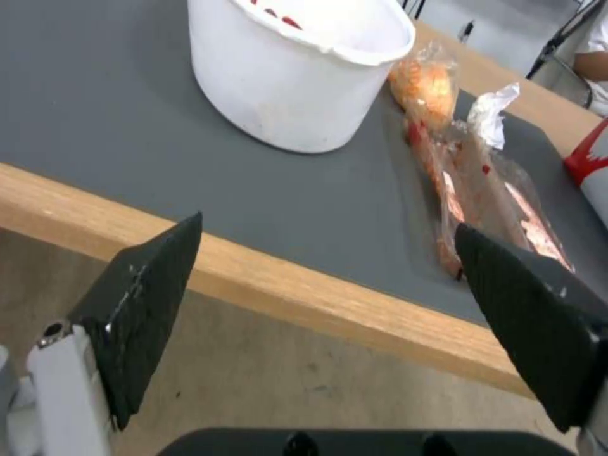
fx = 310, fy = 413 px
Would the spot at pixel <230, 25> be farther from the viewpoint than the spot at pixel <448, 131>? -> No.
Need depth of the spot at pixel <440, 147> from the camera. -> 398 mm.
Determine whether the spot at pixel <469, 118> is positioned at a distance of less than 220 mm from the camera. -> No.
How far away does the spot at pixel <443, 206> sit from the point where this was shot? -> 292 mm.
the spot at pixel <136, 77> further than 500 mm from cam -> No.
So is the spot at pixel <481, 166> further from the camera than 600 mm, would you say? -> No.
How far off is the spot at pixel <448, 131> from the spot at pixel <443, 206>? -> 148 mm.
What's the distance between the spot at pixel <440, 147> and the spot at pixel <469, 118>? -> 97 mm.
